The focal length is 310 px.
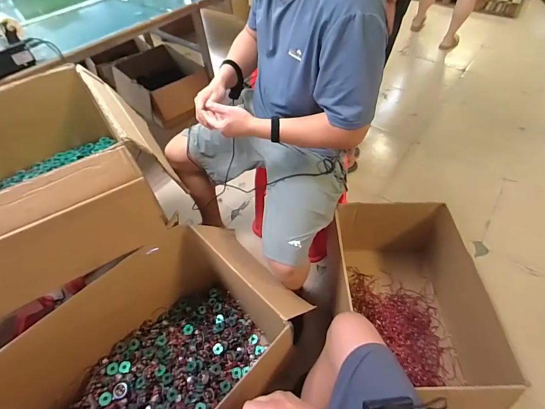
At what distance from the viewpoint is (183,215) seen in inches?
62.99

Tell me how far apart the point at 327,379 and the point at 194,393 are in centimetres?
49.9

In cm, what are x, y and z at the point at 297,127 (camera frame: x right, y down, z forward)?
(6.2, -18.6, 72.3)

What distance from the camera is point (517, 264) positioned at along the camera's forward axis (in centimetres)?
136.9

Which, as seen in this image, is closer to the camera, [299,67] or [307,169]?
[299,67]

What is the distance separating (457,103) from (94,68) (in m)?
2.444

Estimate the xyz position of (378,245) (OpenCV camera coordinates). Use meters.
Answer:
(0.447, 0.168, 1.288)

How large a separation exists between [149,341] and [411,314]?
94.7cm

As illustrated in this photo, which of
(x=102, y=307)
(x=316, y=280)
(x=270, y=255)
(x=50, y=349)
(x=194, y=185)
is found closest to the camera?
(x=270, y=255)

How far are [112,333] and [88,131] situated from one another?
2.292 feet

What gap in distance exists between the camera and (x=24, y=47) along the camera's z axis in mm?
1047

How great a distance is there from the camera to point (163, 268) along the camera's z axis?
1098mm

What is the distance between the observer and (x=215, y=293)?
4.143 feet

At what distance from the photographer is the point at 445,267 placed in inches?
43.77

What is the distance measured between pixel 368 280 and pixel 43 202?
3.722ft

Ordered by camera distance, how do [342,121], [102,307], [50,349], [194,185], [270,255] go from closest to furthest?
[342,121]
[270,255]
[50,349]
[102,307]
[194,185]

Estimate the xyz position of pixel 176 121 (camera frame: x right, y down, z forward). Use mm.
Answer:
(-603, -532, 1953)

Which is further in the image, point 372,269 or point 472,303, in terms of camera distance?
point 372,269

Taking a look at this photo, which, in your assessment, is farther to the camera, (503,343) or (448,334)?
(448,334)

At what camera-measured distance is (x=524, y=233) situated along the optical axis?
1371 mm

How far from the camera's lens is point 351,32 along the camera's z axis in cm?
56.5

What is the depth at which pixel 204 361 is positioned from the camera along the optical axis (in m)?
1.081

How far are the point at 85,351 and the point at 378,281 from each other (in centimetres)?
107.8
